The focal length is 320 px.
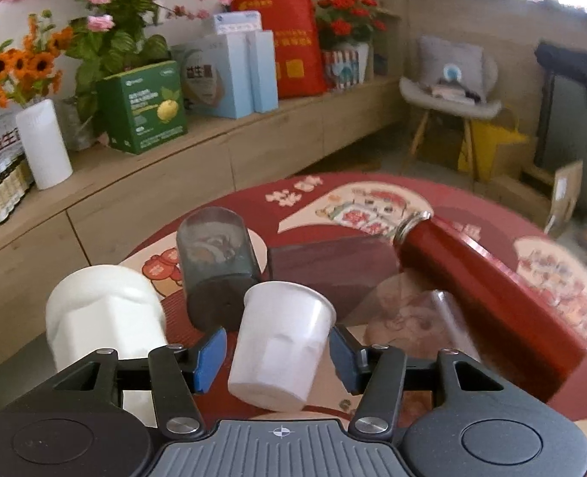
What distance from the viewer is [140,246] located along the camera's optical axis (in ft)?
1.158

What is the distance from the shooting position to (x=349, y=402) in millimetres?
193

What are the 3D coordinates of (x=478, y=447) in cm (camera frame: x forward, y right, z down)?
(4.3, 3.5, 3.8)

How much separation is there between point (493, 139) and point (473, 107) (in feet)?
1.013

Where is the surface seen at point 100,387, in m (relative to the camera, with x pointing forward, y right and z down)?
(0.062, -0.047, 0.036)

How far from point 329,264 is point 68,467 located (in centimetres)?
20.1

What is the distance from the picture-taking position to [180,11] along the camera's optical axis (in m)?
0.791

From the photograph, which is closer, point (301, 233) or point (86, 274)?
point (86, 274)

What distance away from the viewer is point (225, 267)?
223mm

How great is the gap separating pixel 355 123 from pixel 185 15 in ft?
2.641

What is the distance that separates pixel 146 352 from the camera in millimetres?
151

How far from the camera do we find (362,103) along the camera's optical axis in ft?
4.149

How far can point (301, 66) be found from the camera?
0.934m

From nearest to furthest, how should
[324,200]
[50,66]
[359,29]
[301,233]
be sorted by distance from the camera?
[301,233]
[324,200]
[50,66]
[359,29]

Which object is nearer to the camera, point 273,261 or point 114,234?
point 273,261

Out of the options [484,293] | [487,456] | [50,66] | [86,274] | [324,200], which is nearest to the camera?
[487,456]

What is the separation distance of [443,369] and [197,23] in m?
1.159

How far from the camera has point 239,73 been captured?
75.4 centimetres

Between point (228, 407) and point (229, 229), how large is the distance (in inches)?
5.50

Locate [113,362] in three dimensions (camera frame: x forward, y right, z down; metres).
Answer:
(0.076, -0.051, 0.035)

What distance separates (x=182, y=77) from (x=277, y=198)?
2.187 ft

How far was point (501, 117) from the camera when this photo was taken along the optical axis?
4.431 feet

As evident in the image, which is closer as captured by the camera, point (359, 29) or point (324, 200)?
point (324, 200)
